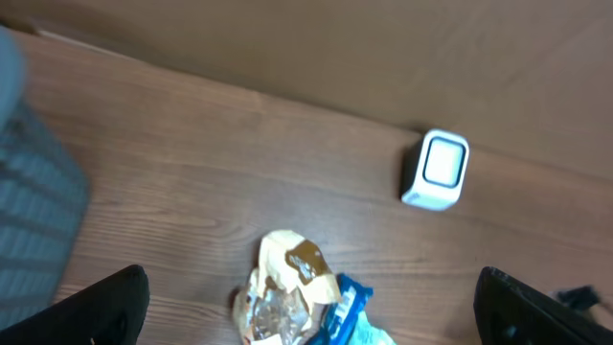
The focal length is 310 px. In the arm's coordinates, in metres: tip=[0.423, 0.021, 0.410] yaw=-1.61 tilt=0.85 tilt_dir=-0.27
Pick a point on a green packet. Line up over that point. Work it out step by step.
Green packet: pixel (362, 331)
Where the gripper would land: (237, 290)
Offset right in the image ≈ 0.186 m
Offset up in the image ≈ -0.056 m
Image right, in the arm's axes = (cos(yaw), sin(yaw)) = (cos(-1.61), sin(-1.61)) = (-0.039, -0.999)
Image up, in the arm's axes = (-sin(yaw), cos(yaw)) = (0.999, -0.039)
Move = offset right · image right + offset up · image up = 0.186 · (-0.039, -0.999) + (-0.056) · (0.999, -0.039) = (-0.063, -0.184) m
Goal = tip + move = (0.423, 0.021) + (-0.063, -0.184) = (0.360, -0.163) m
Distance to move = √((-0.063)² + (-0.184)²) = 0.194 m
Lined up already (within 0.02 m)? 0.194 ≥ 0.02, so no
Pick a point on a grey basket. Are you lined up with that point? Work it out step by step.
Grey basket: pixel (43, 181)
Where the gripper would land: (237, 290)
Offset right in the image ≈ -0.211 m
Offset up in the image ≈ 0.100 m
Image right, in the arm's axes = (cos(yaw), sin(yaw)) = (cos(-1.61), sin(-1.61)) = (-0.039, -0.999)
Image up, in the arm's axes = (-sin(yaw), cos(yaw)) = (0.999, -0.039)
Move = offset right · image right + offset up · image up = -0.211 · (-0.039, -0.999) + 0.100 · (0.999, -0.039) = (0.108, 0.207) m
Goal = tip + move = (0.423, 0.021) + (0.108, 0.207) = (0.531, 0.228) m
Distance to move = √(0.108² + 0.207²) = 0.233 m
Lined up (within 0.02 m)? 0.233 ≥ 0.02, so no
